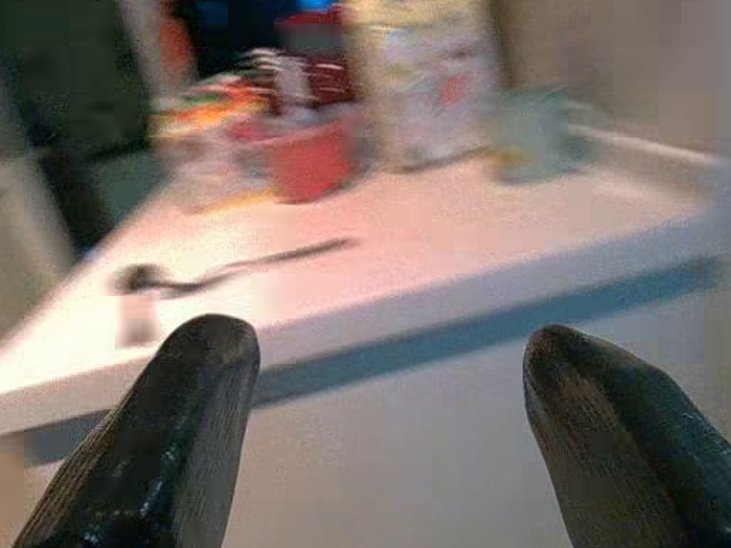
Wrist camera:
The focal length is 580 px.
Measure the spot at pixel (367, 159) to the spoon located at (230, 266), straight line. Answer in cm. Format: JSON
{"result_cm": 30.7}
For this image, determine the depth of the spoon located at (230, 266). Answer in cm. Format: JSON
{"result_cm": 53.7}
What's the difference between how far the spot at pixel (393, 55) is and how far the spot at pixel (118, 307) is from the camera, in cm? Format: JSON
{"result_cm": 16.1}
